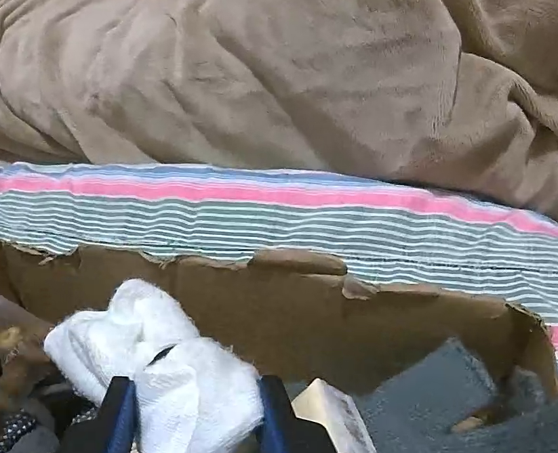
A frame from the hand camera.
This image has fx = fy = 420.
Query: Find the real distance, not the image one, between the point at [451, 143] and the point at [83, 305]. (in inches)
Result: 8.6 inches
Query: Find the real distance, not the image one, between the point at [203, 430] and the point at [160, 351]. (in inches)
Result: 1.3 inches
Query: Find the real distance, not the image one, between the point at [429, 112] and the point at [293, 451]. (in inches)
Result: 8.0 inches
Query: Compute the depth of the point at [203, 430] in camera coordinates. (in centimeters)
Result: 9.9 centimeters
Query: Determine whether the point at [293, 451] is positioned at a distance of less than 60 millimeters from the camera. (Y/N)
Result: N
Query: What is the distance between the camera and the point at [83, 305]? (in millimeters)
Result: 183 millimeters
